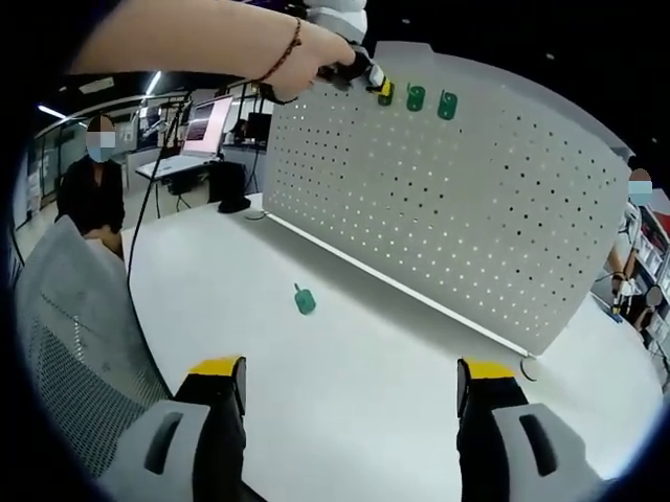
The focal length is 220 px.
Q1. If you stretched a string from the white table at (345, 345) straight to the point at (452, 149), how long would it be?
1: 30.4 centimeters 2: 60.6 centimeters 3: 42.9 centimeters 4: 85.4 centimeters
A1. 1

Q2. Compare the depth of the white table at (345, 345) and the point at (495, 405). Which is farther?
1: the white table at (345, 345) 2: the point at (495, 405)
A2. 1

Q3. Which one is farther, camera-wise: the point at (387, 260) or the point at (454, 350)?
1: the point at (387, 260) 2: the point at (454, 350)
A3. 1

Q4. Taking the point at (238, 341) as the reference, how far behind it is the point at (379, 219) in depth?
1: 14.1 centimeters 2: 24.9 centimeters
A4. 1

